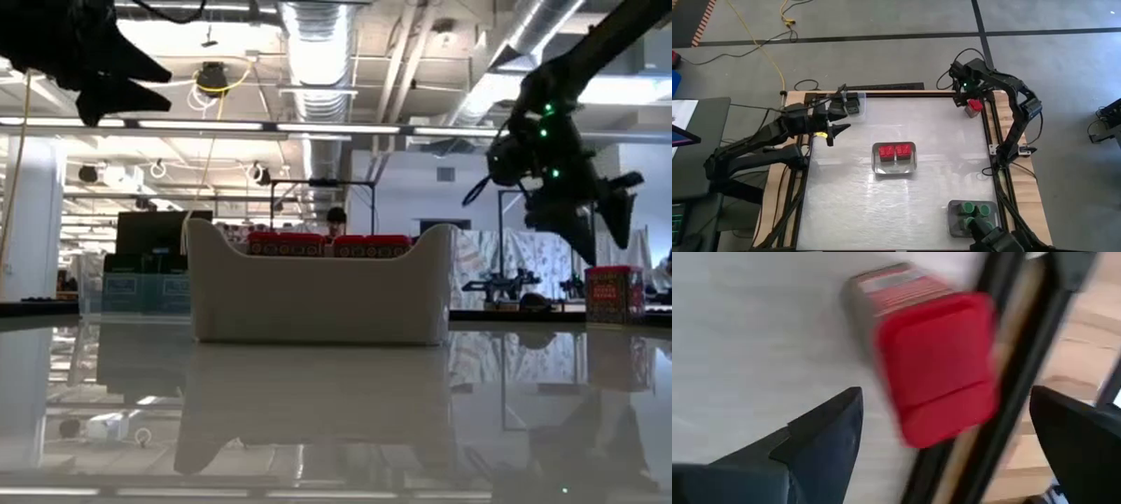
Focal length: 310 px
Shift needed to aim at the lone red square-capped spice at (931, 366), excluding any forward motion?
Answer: 6mm to the left, 7mm up
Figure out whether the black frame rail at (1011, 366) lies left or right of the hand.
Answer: right
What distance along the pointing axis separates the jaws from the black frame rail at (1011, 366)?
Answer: ~138mm
